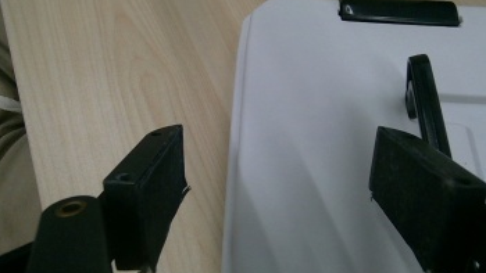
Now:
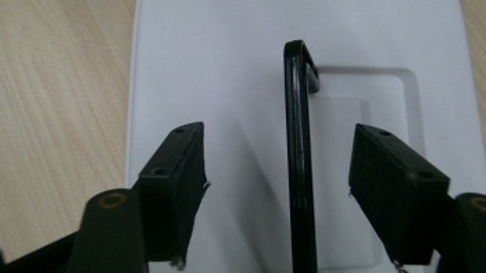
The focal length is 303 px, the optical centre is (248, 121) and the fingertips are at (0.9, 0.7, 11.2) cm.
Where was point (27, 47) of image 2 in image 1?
[136, 73]
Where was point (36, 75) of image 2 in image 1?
[142, 97]
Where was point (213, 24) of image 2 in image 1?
[314, 53]
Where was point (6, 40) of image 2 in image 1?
[119, 66]
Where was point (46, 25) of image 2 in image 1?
[154, 55]
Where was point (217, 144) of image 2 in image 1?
[314, 167]
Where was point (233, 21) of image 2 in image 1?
[333, 51]
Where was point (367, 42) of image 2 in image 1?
[463, 72]
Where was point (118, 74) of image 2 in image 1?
[215, 99]
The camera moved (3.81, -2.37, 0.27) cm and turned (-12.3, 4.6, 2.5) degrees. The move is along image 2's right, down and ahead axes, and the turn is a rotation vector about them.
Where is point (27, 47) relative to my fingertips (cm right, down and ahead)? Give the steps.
In image 1: (136, 73)
Lens distortion: small
With the camera's turn undone = (136, 73) rotated by (12.3, -4.6, -2.5) degrees = (96, 6)
Shift in x = 96 − 27 = 69 px
Pixels from centre = 96 − 248 = -152 px
Depth = (focal length × move right − pixels from centre × move ahead) / shift = (303 × 3.81 − (-152) × 0.27) / 69 = (1154.43 − (-41.04)) / 69 = 1195.47 / 69 = 17.3 cm
Right of the camera ≈ -12.8 cm
Down from the camera ≈ -4.3 cm
From the fingertips = (right, down, depth) − fingertips = (-12.8, -4.3, 17.3) − (0.9, 0.7, 11.2) = (-13.7, -5.0, 6.1) cm
Between the fingers? no
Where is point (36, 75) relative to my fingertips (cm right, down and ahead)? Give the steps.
In image 1: (142, 97)
Lens distortion: small
With the camera's turn undone = (142, 97) rotated by (12.3, -4.6, -2.5) degrees = (106, 33)
Shift in x = 106 − 36 = 70 px
Pixels from centre = 106 − 248 = -142 px
Depth = (focal length × move right − pixels from centre × move ahead) / shift = (303 × 3.81 − (-142) × 0.27) / 70 = (1154.43 − (-38.34)) / 70 = 1192.77 / 70 = 17.0 cm
Right of the camera = (x − centre x) × depth / focal length = (36 − 248) × 17.0 / 303 = -11.9 cm
Down from the camera = (y − centre y) × depth / focal length = (75 − 121) × 17.0 / 303 = -2.6 cm
From the fingertips = (right, down, depth) − fingertips = (-11.9, -2.6, 17.0) − (0.9, 0.7, 11.2) = (-12.8, -3.3, 5.8) cm
Between the fingers? no
